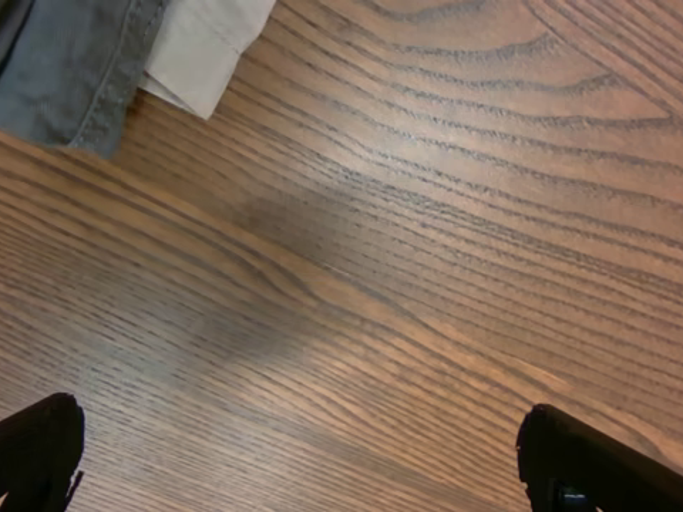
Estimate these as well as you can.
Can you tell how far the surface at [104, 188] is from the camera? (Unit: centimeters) 17.2 cm
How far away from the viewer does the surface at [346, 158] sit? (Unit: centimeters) 18.3 cm
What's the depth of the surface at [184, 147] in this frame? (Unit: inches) 6.8 in
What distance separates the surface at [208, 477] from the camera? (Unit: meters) 0.212 m
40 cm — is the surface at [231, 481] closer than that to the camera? yep
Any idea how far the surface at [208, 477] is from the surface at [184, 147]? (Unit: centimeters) 15.1 cm
